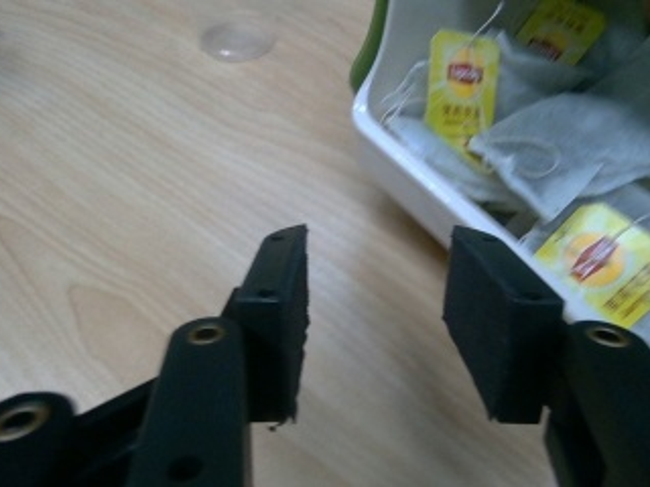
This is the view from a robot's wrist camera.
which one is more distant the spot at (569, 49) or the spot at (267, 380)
the spot at (569, 49)
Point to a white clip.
no white clip visible
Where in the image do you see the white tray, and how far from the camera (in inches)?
(413, 187), 5 inches
